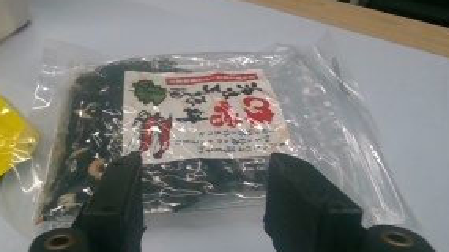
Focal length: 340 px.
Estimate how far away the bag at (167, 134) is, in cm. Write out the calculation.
True span ≈ 25.2 cm
Opposite edges: (50, 137), (374, 130)
Span in the image = √((374 − 50)² + (137 − 130)²) = 324 px
Depth = focal length × true span ÷ span in the image = 340 × 25.2 ÷ 324 = 26.4 cm
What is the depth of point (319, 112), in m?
0.26
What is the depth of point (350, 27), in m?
0.39
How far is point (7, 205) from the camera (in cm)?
25.0
